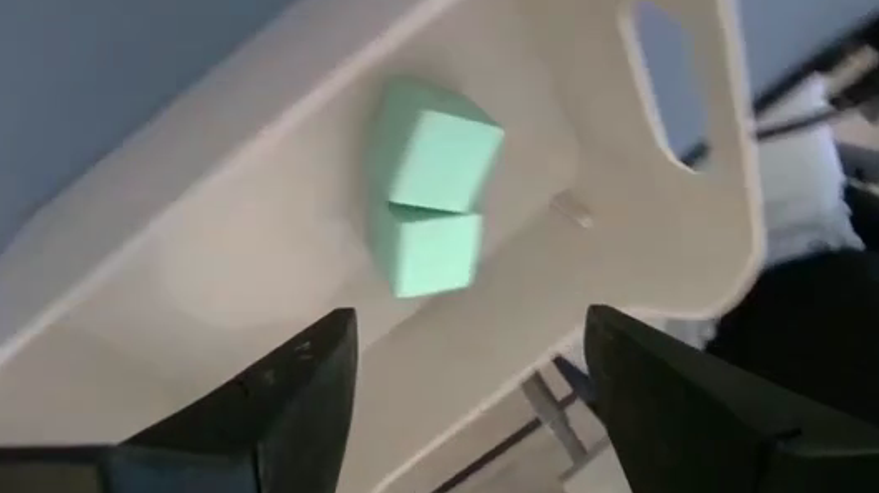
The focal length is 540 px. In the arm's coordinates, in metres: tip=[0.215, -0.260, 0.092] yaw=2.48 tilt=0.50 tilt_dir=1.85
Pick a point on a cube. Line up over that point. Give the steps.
Cube: pixel (436, 135)
Spot straight below the gripper: (334, 142)
Error right in the image ≈ 0.024 m
Error up in the image ≈ 0.010 m
Image right, in the arm's axes = (cos(yaw), sin(yaw)) = (cos(2.48), sin(2.48)) = (-0.789, 0.614)
Image up, in the arm's axes = (-sin(yaw), cos(yaw)) = (-0.614, -0.789)
Move = error right · image right + error up · image up = 0.024 · (-0.789, 0.614) + 0.010 · (-0.614, -0.789) = (-0.025, 0.007) m
Goal = tip + move = (0.215, -0.260) + (-0.025, 0.007) = (0.190, -0.253) m
Length of the move = √((-0.025)² + 0.007²) = 0.026 m
Already lined up (within 0.02 m)? 0.026 ≥ 0.02, so no
